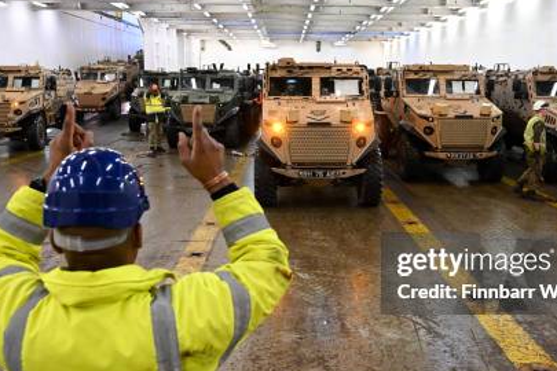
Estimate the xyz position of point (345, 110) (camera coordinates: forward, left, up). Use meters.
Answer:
(8.27, -0.95, 1.06)

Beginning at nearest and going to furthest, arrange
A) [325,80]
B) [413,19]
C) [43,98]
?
[325,80] → [43,98] → [413,19]

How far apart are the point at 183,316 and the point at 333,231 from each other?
570 centimetres

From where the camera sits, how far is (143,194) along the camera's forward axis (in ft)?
4.75

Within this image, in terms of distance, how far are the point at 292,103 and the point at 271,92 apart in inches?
27.2

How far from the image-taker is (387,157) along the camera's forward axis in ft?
42.8

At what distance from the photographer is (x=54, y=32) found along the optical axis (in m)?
23.5

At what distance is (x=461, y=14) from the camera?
77.4 ft

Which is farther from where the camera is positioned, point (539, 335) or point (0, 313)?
point (539, 335)

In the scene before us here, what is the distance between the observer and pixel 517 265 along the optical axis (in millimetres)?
5691

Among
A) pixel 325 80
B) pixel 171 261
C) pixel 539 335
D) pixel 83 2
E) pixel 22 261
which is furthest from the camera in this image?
pixel 83 2

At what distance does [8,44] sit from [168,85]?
6627mm

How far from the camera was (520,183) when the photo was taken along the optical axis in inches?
354

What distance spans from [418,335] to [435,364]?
16.9 inches

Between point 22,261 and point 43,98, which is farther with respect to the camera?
point 43,98

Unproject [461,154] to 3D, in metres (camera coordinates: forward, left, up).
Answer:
(9.68, -3.05, 0.52)

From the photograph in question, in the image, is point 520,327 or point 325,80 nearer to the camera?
point 520,327

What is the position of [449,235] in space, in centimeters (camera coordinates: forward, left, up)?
(673, -197, -58)

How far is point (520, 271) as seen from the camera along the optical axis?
18.2ft

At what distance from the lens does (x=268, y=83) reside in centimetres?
944

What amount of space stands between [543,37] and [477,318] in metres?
13.9

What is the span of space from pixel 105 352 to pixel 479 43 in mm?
22654

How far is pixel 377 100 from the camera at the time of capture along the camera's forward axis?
10052mm
